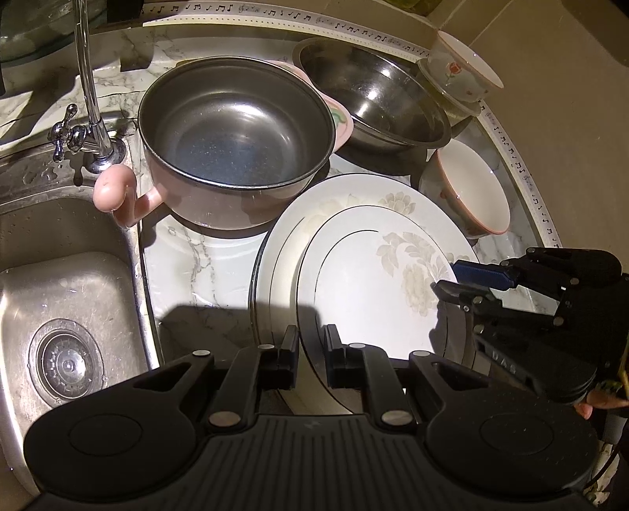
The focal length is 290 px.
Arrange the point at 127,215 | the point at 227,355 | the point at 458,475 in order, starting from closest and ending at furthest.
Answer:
1. the point at 458,475
2. the point at 127,215
3. the point at 227,355

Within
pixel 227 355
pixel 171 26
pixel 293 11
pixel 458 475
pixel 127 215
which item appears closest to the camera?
pixel 458 475

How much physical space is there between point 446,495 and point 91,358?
373 millimetres

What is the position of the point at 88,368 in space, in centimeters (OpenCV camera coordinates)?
(-26.6, 12.9, 26.0)

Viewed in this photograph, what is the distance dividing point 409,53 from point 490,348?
0.424 m

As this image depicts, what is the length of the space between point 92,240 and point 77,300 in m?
0.084

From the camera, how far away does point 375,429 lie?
5.6 cm

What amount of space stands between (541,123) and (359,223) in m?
0.342

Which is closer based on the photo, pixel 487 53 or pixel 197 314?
pixel 197 314

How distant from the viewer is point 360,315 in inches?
7.55

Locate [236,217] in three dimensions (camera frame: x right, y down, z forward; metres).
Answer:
(-0.045, -0.026, 0.172)

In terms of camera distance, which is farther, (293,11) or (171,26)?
(293,11)

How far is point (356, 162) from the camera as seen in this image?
287 millimetres

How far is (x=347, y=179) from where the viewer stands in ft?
0.699

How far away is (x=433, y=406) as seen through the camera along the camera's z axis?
0.218 ft

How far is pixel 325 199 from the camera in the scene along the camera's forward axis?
20.2 centimetres

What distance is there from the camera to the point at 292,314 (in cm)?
16.8

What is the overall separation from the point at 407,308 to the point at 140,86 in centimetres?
33.0

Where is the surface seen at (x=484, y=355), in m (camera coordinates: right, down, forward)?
(0.109, 0.059, 0.155)

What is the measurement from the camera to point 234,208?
15.9cm

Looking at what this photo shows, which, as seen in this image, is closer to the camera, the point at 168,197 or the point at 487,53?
the point at 168,197

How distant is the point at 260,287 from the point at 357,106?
0.279m

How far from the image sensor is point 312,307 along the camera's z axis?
17.6 cm
